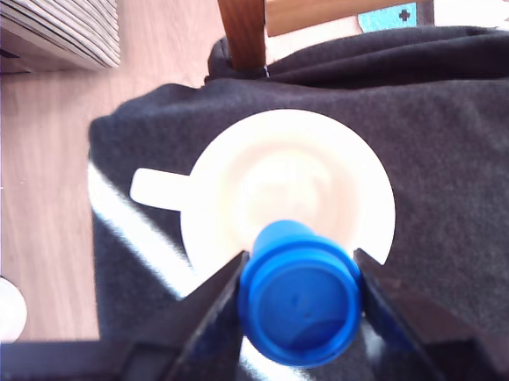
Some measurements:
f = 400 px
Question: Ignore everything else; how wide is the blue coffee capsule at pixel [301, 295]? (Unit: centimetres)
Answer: 3.2 centimetres

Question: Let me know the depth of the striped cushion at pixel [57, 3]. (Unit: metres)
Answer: 0.578 metres

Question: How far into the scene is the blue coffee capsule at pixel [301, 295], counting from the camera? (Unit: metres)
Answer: 0.097 metres

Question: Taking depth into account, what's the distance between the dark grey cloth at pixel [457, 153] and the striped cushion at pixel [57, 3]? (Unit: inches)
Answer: 23.5 inches

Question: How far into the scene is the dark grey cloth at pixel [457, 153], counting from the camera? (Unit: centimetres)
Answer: 23.5 centimetres

